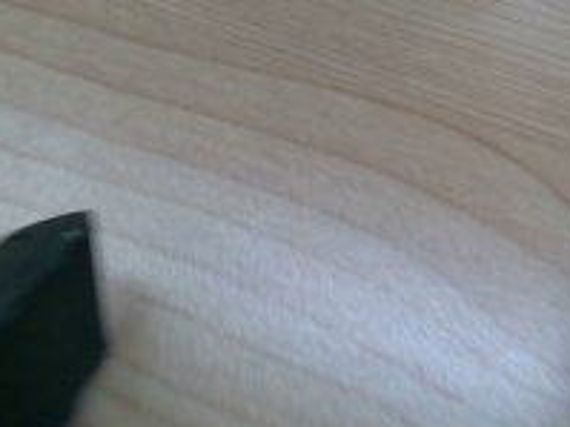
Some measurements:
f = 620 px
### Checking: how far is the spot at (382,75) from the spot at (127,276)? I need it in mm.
About 60 mm, straight-line.

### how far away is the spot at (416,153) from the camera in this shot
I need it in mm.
Close to 113 mm.

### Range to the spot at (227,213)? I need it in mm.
It's about 110 mm away.

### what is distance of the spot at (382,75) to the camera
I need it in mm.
The depth is 120 mm.

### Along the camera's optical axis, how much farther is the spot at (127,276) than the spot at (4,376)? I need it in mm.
The spot at (127,276) is 42 mm farther back.

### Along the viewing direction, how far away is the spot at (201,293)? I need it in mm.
105 mm, roughly.

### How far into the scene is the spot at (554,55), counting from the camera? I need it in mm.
It's about 119 mm away.

